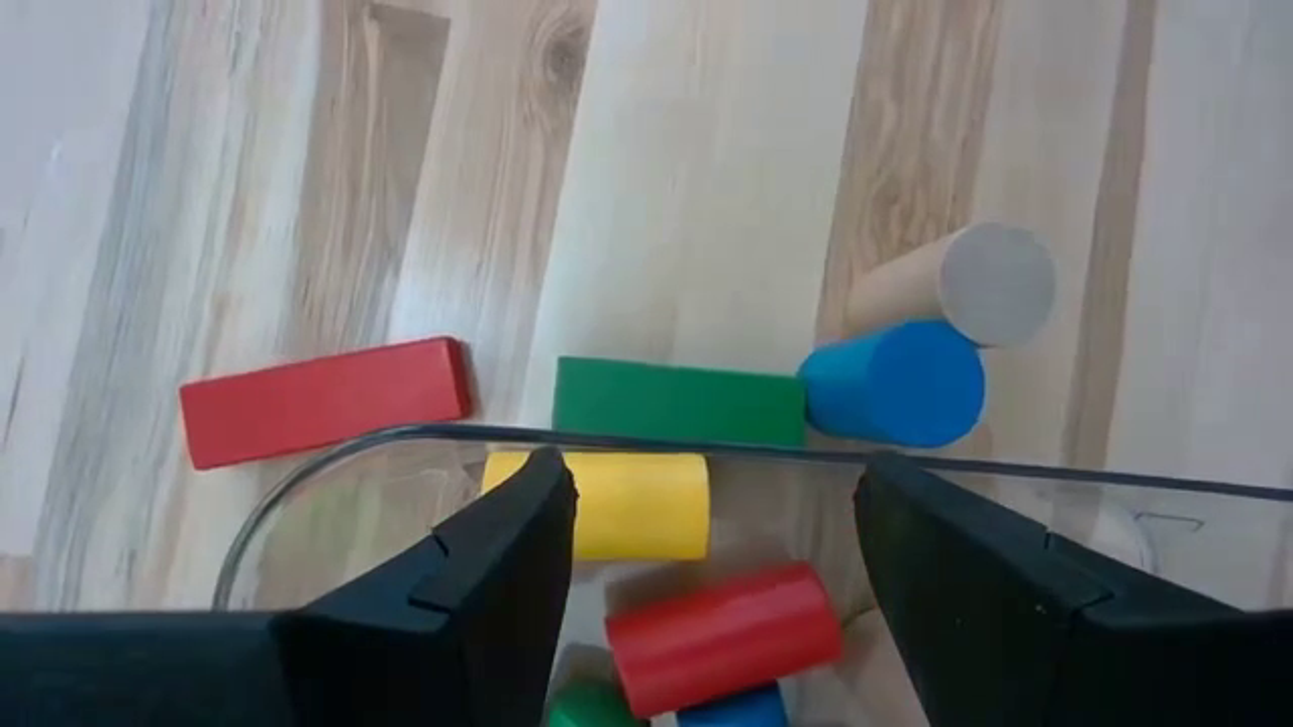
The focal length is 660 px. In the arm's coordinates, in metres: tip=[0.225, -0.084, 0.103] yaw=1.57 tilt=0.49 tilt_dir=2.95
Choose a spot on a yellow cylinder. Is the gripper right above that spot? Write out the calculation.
Yellow cylinder: at (615, 503)
Where the gripper would land: (665, 475)
Error right in the picture: about -0.013 m
Error up in the picture: about -0.007 m
Picture right, in the arm's axes = (cos(yaw), sin(yaw)) = (cos(1.57), sin(1.57)) = (0.001, 1.000)
Picture up, in the arm's axes = (-sin(yaw), cos(yaw)) = (-1.000, 0.001)
Move = error right * picture right + error up * picture up = -0.013 * (0.001, 1.000) + (-0.007) * (-1.000, 0.001) = (0.007, -0.013) m
New position = tip + move = (0.225, -0.084) + (0.007, -0.013) = (0.232, -0.097) m
Length of the move = sqrt(0.007^2 + (-0.013)^2) = 0.015 m
Lined up (within 0.02 m)? 0.015 < 0.02, so yes
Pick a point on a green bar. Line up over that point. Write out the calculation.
Green bar: at (677, 400)
Where the gripper would land: (665, 475)
Error right in the picture: about 0.005 m
Error up in the picture: about 0.021 m
Picture right, in the arm's axes = (cos(yaw), sin(yaw)) = (cos(1.57), sin(1.57)) = (0.001, 1.000)
Picture up, in the arm's axes = (-sin(yaw), cos(yaw)) = (-1.000, 0.001)
Move = error right * picture right + error up * picture up = 0.005 * (0.001, 1.000) + 0.021 * (-1.000, 0.001) = (-0.021, 0.005) m
New position = tip + move = (0.225, -0.084) + (-0.021, 0.005) = (0.204, -0.079) m
Length of the move = sqrt((-0.021)^2 + 0.005^2) = 0.022 m
Lined up already (within 0.02 m)? 0.022 >= 0.02, so no
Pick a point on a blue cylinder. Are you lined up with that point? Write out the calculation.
Blue cylinder: at (893, 384)
Where the gripper would land: (665, 475)
Error right in the picture: about 0.049 m
Error up in the picture: about 0.021 m
Picture right, in the arm's axes = (cos(yaw), sin(yaw)) = (cos(1.57), sin(1.57)) = (0.001, 1.000)
Picture up, in the arm's axes = (-sin(yaw), cos(yaw)) = (-1.000, 0.001)
Move = error right * picture right + error up * picture up = 0.049 * (0.001, 1.000) + 0.021 * (-1.000, 0.001) = (-0.021, 0.049) m
New position = tip + move = (0.225, -0.084) + (-0.021, 0.049) = (0.204, -0.035) m
Length of the move = sqrt((-0.021)^2 + 0.049^2) = 0.053 m
Lined up (within 0.02 m)? 0.053 >= 0.02, so no
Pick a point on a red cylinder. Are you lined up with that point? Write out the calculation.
Red cylinder: at (722, 631)
Where the gripper would land: (665, 475)
Error right in the picture: about 0.016 m
Error up in the picture: about -0.041 m
Picture right, in the arm's axes = (cos(yaw), sin(yaw)) = (cos(1.57), sin(1.57)) = (0.001, 1.000)
Picture up, in the arm's axes = (-sin(yaw), cos(yaw)) = (-1.000, 0.001)
Move = error right * picture right + error up * picture up = 0.016 * (0.001, 1.000) + (-0.041) * (-1.000, 0.001) = (0.041, 0.016) m
New position = tip + move = (0.225, -0.084) + (0.041, 0.016) = (0.266, -0.068) m
Length of the move = sqrt(0.041^2 + 0.016^2) = 0.044 m
Lined up (within 0.02 m)? 0.044 >= 0.02, so no
